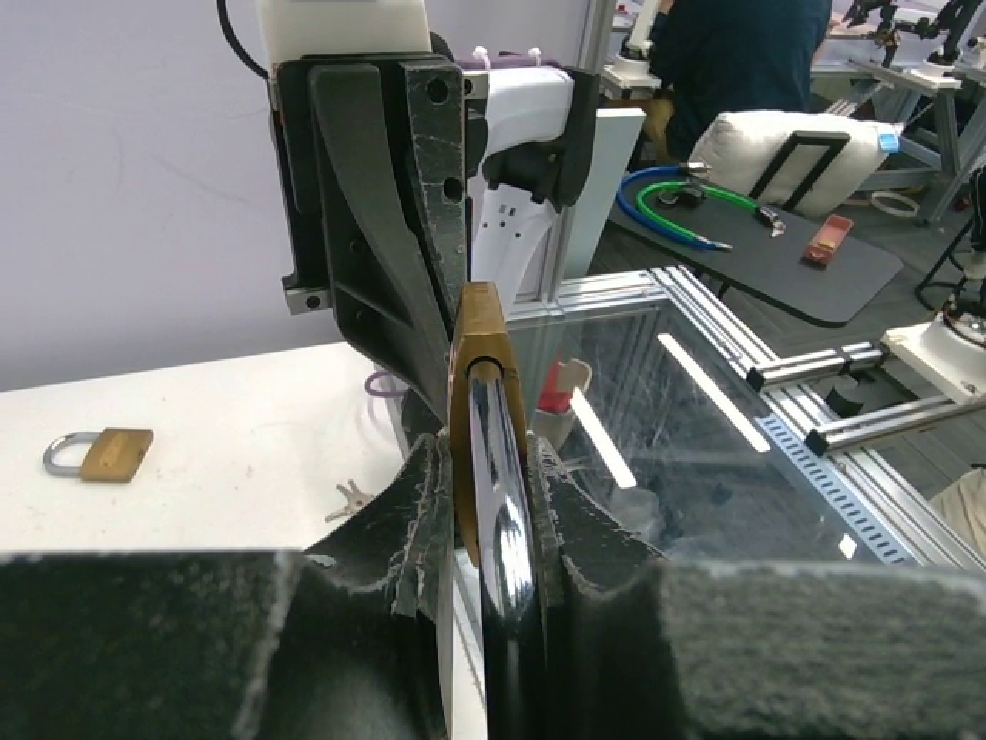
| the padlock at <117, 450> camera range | 65.1cm |
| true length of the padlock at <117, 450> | 10.8cm |
